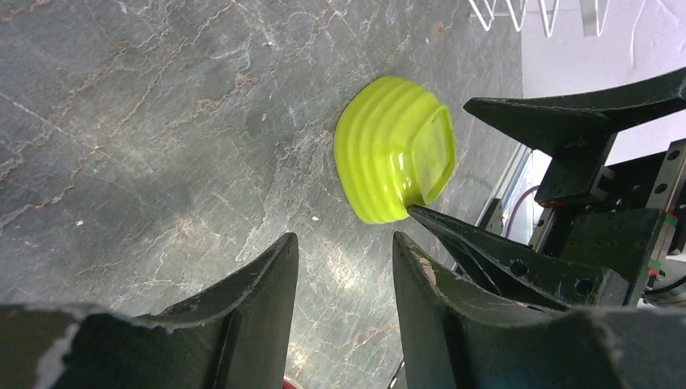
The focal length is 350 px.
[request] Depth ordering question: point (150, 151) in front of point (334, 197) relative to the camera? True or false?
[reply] true
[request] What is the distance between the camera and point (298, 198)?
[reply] 0.215 m
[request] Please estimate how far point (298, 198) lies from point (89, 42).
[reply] 0.124 m
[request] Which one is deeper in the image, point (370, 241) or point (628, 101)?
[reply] point (370, 241)
